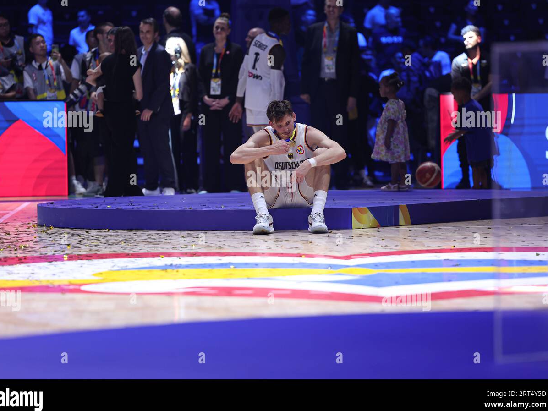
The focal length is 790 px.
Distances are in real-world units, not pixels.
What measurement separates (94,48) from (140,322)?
7474 millimetres

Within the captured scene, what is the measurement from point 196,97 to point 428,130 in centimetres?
325

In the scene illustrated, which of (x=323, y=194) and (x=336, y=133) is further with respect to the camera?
(x=336, y=133)

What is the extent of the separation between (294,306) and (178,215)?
3157 mm

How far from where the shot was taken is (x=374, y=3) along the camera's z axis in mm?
13370

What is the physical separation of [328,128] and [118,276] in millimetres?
5745

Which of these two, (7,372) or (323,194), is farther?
(323,194)

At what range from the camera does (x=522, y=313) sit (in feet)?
9.17

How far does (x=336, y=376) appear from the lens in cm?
222

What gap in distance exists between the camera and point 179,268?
421cm

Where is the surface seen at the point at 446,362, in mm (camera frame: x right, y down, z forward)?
(506, 459, 2325)

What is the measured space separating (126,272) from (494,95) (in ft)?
7.20

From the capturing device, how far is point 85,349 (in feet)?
8.24

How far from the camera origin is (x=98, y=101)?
8402mm

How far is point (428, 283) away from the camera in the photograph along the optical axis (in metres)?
3.65

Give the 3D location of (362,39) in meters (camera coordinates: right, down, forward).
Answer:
(1.23, -2.30, 10.95)

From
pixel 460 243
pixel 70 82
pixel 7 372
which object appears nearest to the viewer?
pixel 7 372

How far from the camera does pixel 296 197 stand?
609 centimetres

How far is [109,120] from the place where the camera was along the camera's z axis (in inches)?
327

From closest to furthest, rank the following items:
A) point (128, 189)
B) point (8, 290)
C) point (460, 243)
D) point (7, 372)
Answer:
point (7, 372), point (8, 290), point (460, 243), point (128, 189)

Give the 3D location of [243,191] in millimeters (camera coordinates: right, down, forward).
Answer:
(-376, -167, 9646)

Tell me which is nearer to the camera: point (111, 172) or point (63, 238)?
point (63, 238)

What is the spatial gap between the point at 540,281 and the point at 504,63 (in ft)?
2.97
